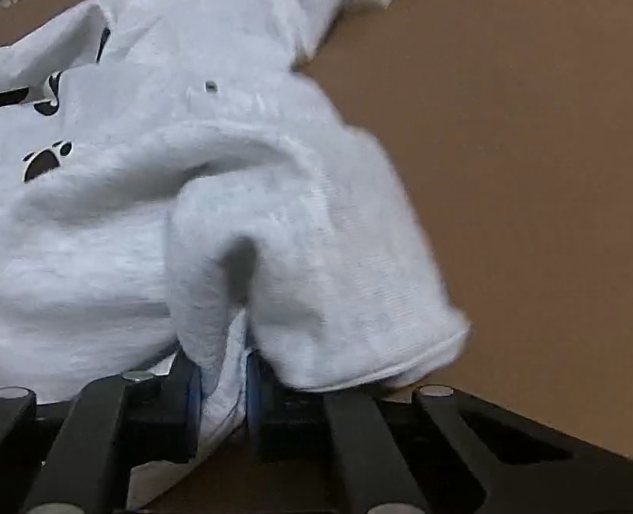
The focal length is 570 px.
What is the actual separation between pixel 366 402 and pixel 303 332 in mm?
18

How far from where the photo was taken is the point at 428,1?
0.264m

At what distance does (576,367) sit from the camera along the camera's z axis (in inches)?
5.17

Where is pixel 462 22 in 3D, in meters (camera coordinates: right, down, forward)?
(0.071, -0.106, 0.245)

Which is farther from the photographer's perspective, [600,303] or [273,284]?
[600,303]

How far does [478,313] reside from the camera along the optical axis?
15.1 cm

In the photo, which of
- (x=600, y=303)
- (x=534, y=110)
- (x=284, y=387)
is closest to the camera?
(x=284, y=387)

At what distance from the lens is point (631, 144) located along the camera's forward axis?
170 mm

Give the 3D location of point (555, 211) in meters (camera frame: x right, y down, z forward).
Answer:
(0.073, -0.013, 0.164)

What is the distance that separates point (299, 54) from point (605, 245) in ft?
0.523

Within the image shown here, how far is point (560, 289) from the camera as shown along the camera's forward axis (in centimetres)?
14.7

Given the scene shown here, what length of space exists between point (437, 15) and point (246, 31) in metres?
0.091

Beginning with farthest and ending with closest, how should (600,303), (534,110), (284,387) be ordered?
1. (534,110)
2. (600,303)
3. (284,387)

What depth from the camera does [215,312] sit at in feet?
0.377

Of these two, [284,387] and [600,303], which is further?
[600,303]

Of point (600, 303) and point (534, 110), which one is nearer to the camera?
point (600, 303)

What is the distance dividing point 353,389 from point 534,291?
7.4cm

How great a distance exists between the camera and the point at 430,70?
0.229 meters

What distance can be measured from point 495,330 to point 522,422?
0.202 feet

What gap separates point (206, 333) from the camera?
4.56 inches

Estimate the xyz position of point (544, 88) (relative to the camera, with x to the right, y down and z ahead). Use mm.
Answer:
(88, -62, 201)

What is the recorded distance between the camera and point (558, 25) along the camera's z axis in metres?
0.222

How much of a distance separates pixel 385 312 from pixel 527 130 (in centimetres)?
11.7
